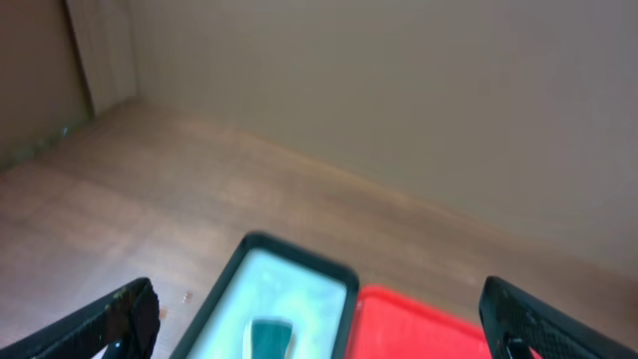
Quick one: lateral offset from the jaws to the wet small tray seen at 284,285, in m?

Left: 0.05 metres.

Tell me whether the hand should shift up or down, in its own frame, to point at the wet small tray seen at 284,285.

Down.

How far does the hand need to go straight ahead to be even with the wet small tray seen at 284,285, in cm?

30 centimetres.

